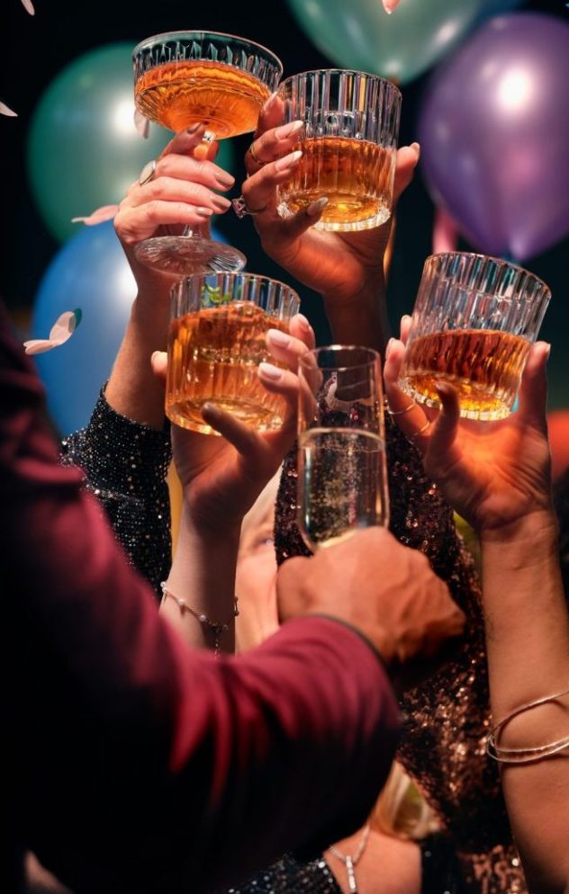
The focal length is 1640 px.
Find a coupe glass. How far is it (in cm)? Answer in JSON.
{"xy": [206, 102], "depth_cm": 98.1}
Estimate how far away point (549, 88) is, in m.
1.396
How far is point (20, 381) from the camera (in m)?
0.682
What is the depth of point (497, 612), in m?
0.995
